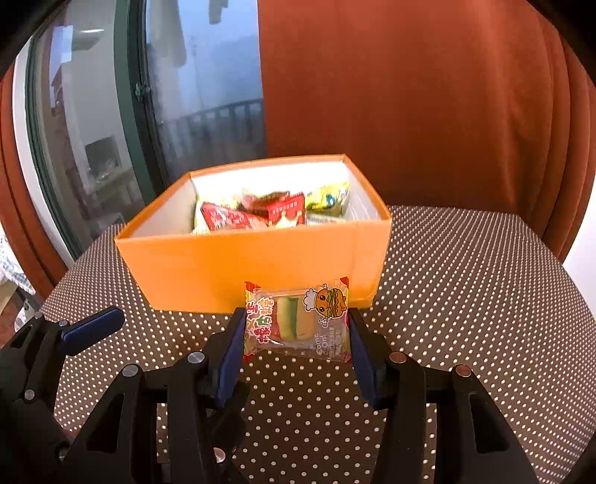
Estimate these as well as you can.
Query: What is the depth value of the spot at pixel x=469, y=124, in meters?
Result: Somewhere near 0.31 meters.
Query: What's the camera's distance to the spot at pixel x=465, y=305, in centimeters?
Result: Depth: 23 centimeters.
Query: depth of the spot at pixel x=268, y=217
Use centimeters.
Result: I'd estimate 29 centimeters.
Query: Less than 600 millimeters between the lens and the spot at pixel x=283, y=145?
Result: yes
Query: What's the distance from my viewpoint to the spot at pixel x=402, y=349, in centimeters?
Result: Close to 20 centimeters.
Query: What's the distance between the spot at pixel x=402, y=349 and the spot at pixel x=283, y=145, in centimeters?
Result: My estimate is 38 centimeters.
